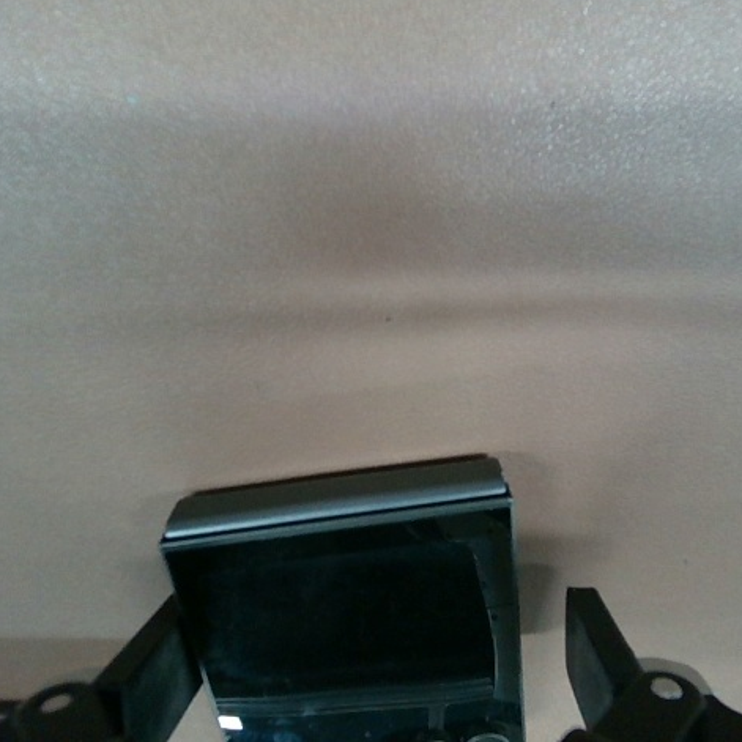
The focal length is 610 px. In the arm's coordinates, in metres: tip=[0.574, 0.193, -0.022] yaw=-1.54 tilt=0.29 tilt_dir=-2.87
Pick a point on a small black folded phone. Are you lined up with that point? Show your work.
Small black folded phone: at (345, 608)
Where the gripper would land: (388, 601)
Error right in the image ~ -0.008 m
Error up in the image ~ 0.022 m
Image right, in the arm's axes = (cos(yaw), sin(yaw)) = (cos(-1.54), sin(-1.54)) = (0.031, -1.000)
Image up, in the arm's axes = (-sin(yaw), cos(yaw)) = (1.000, 0.031)
Move = error right * image right + error up * image up = -0.008 * (0.031, -1.000) + 0.022 * (1.000, 0.031) = (0.022, 0.009) m
Goal = tip + move = (0.574, 0.193) + (0.022, 0.009) = (0.596, 0.202) m
Length of the move = sqrt(0.022**2 + 0.009**2) = 0.024 m
Lined up (within 0.02 m)? 0.024 >= 0.02, so no
